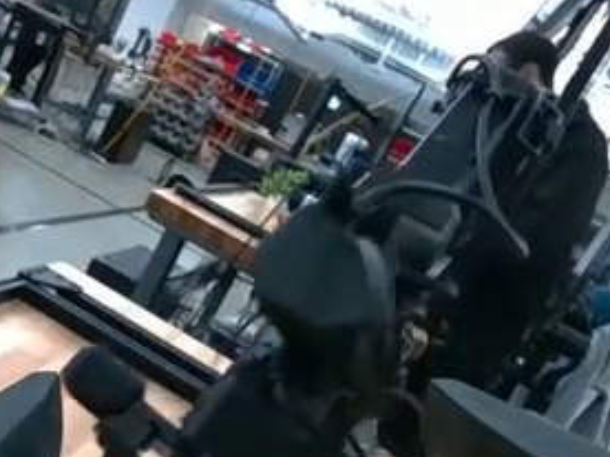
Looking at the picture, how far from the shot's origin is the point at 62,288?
0.813m

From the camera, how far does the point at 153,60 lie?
4899 mm

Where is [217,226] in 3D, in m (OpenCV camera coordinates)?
(-0.220, -0.004, 1.766)

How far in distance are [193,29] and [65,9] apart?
898 mm

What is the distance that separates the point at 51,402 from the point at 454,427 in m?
0.055

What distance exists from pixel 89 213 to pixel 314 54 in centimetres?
189.1

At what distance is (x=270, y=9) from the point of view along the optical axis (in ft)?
16.524

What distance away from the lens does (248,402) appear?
33.9 cm

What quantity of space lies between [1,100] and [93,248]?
1.903m

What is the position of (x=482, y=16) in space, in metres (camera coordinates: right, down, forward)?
(1.086, -1.324, 4.876)

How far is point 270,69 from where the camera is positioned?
15.511 ft

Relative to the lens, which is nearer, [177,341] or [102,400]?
[102,400]

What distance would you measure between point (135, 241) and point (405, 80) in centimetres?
208.0

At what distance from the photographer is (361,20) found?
4.983 metres

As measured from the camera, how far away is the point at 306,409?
34.2cm

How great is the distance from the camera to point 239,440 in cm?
33.6

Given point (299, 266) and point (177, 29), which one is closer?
point (299, 266)

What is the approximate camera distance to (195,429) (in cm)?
34.1

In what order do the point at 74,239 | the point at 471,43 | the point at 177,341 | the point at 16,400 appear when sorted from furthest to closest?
the point at 471,43
the point at 74,239
the point at 177,341
the point at 16,400

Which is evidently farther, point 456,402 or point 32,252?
point 32,252

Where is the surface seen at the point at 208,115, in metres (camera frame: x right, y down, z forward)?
(-0.642, -0.730, 4.713)

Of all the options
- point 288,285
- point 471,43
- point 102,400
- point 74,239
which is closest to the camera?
point 288,285

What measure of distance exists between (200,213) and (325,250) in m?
1.495
